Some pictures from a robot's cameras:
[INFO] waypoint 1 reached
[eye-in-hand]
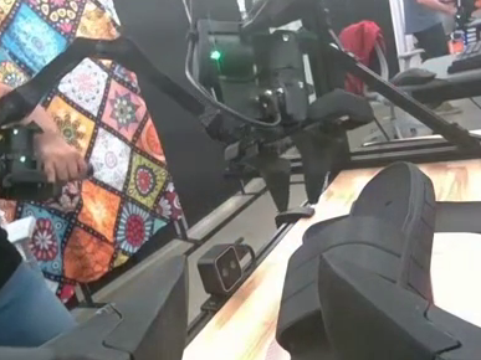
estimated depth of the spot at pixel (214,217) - 328 cm
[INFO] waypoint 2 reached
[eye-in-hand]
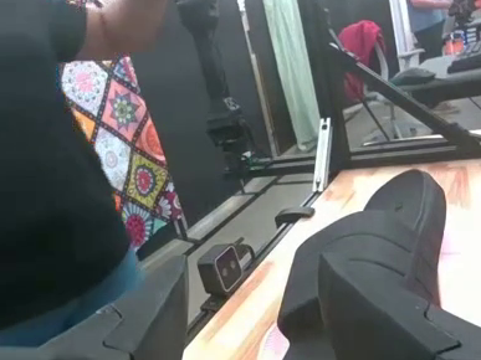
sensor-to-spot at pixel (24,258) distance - 49 cm
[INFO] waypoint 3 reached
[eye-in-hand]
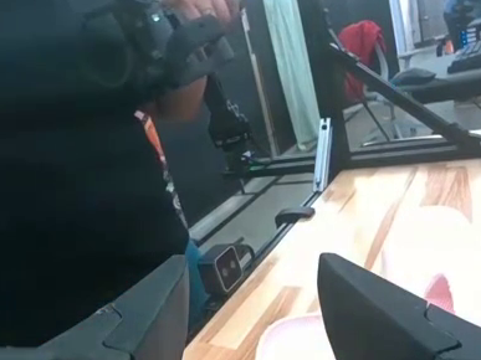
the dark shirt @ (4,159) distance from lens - 42 cm
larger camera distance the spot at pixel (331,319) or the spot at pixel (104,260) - the spot at pixel (104,260)
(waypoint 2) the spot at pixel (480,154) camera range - 70 cm
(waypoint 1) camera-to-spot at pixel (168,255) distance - 279 cm
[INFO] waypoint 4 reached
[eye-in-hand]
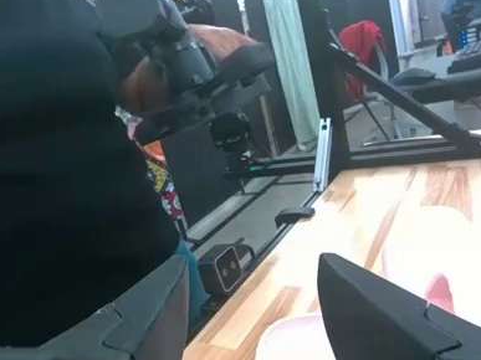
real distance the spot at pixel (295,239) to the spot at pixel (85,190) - 30 cm
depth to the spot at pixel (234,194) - 346 cm
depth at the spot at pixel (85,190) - 42 cm
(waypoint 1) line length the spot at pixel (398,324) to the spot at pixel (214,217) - 324 cm
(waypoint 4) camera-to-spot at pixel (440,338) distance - 6 cm
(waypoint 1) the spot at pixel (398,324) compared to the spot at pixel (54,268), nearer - the spot at pixel (398,324)
